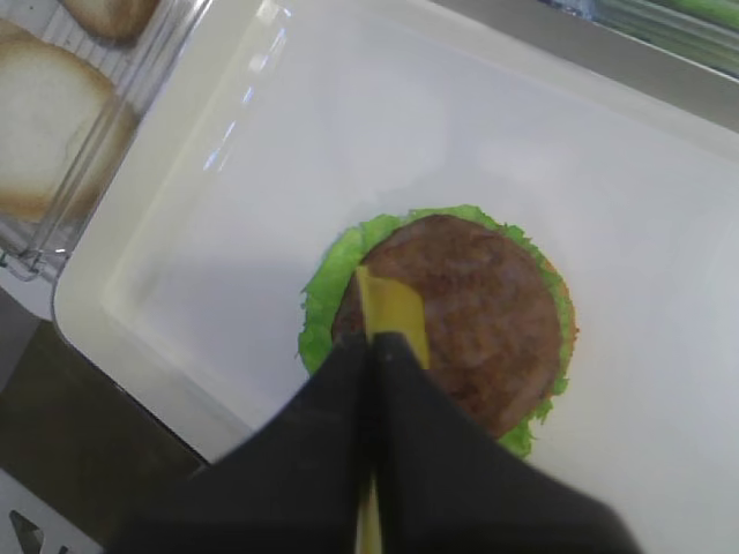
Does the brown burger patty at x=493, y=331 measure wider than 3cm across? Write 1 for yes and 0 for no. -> 1
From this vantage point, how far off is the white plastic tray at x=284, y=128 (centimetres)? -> Roughly 30cm.
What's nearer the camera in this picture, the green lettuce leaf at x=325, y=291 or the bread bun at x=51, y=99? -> It's the green lettuce leaf.
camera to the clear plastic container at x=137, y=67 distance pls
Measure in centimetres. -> Looks like 28cm.
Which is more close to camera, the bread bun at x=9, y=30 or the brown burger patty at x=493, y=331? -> Closer: the brown burger patty
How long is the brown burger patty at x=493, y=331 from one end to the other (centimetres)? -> 8cm.
